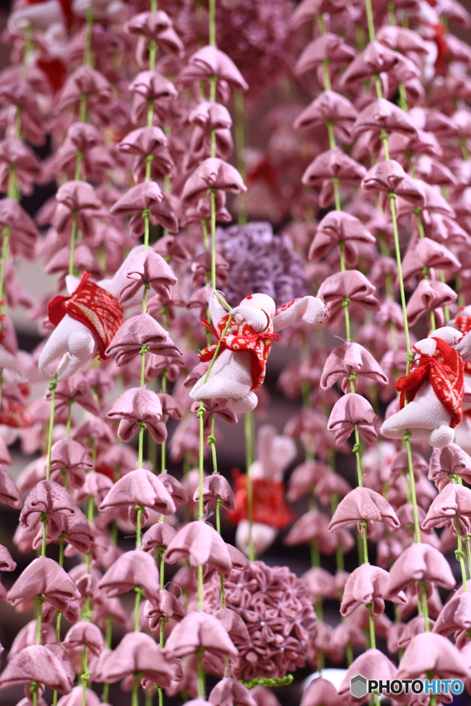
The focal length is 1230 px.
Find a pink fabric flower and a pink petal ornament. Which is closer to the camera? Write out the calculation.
Pink fabric flower: at (140, 339), depth ≈ 63.3 cm
Pink petal ornament: at (140, 662), depth ≈ 56.9 cm
Comparison: 56.9 < 63.3
Answer: pink petal ornament
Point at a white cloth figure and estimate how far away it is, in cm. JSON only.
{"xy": [247, 346], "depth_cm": 64.4}
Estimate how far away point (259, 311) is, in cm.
65.8
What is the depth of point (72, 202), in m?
0.77
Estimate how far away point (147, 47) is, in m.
0.79
